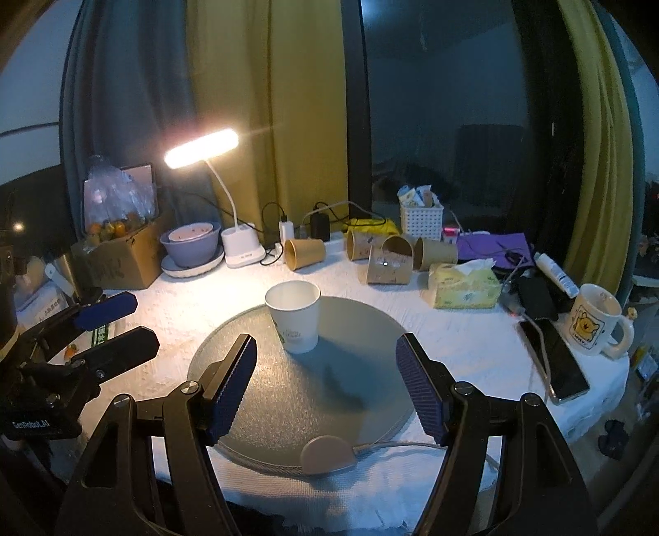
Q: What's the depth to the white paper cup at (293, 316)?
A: 29 cm.
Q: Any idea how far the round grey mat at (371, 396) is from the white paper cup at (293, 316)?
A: 13 cm.
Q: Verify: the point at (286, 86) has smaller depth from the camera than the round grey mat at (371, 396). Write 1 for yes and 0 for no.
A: 0
